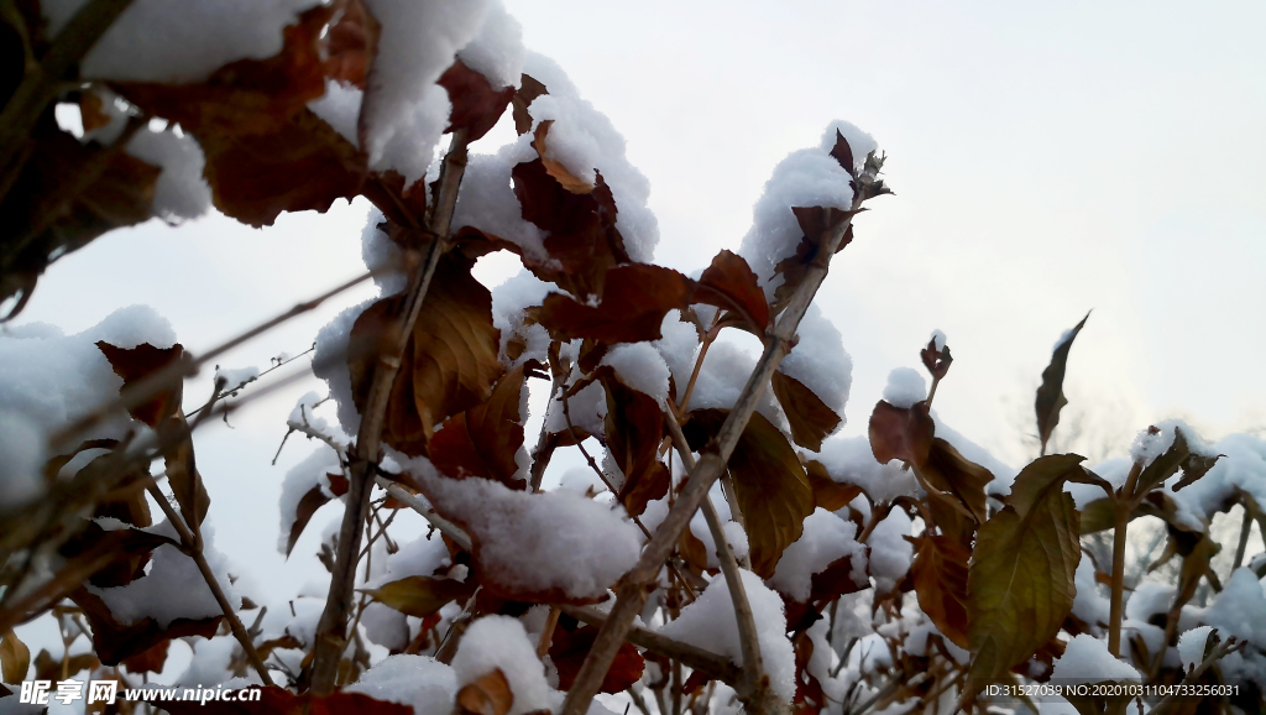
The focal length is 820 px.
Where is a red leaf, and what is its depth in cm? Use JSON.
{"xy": [620, 306], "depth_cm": 22.0}
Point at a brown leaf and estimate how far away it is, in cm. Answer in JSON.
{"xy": [1023, 569], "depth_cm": 25.7}
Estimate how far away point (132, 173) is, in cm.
15.9
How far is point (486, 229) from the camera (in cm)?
22.8
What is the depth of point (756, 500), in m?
0.270
